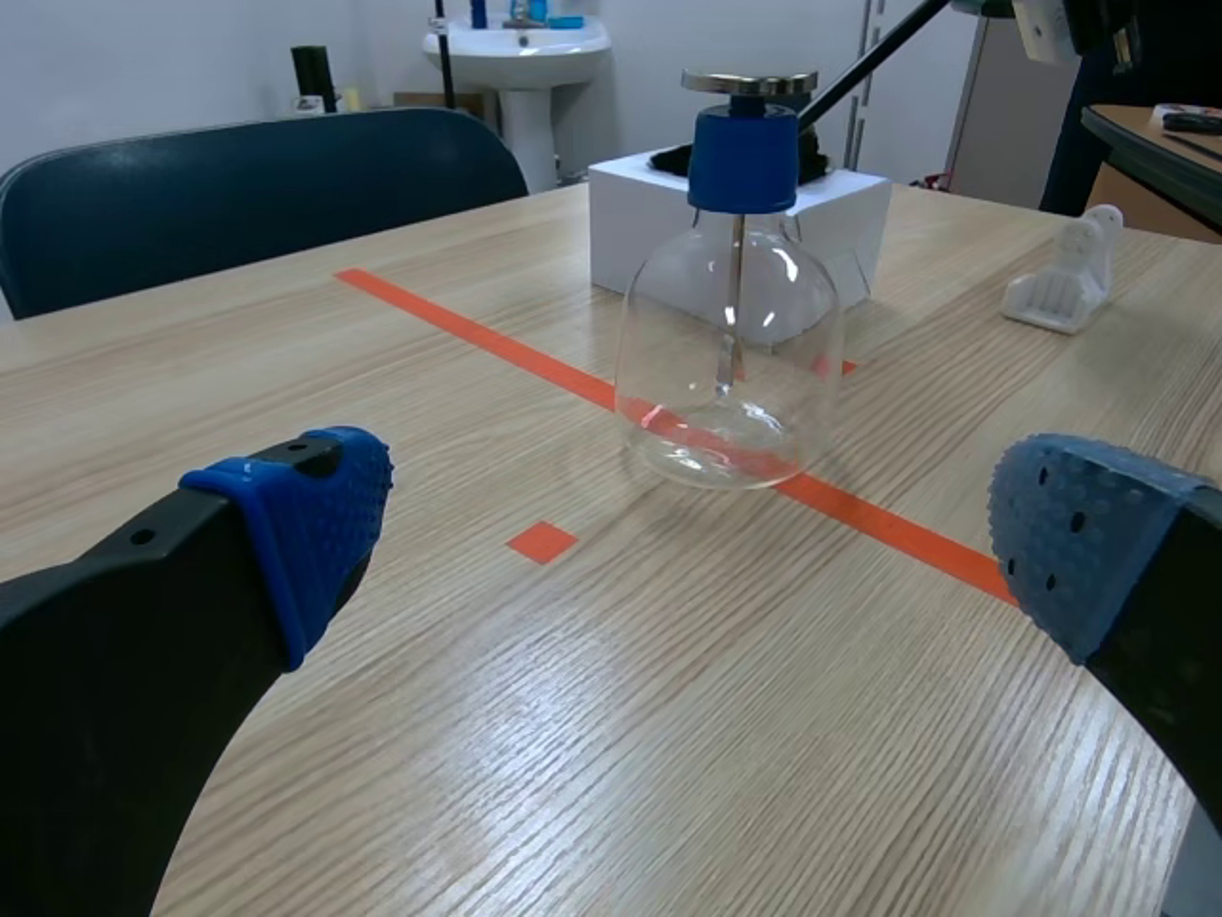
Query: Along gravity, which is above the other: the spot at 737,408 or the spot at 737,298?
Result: The spot at 737,298
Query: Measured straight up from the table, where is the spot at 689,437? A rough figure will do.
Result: Roughly 3 cm
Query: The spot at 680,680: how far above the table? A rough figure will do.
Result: Roughly 0 cm
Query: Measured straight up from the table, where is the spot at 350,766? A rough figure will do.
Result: Roughly 0 cm
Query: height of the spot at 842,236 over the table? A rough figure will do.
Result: Roughly 5 cm
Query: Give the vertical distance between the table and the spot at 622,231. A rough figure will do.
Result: Roughly 4 cm
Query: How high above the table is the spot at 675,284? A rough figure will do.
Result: Roughly 9 cm
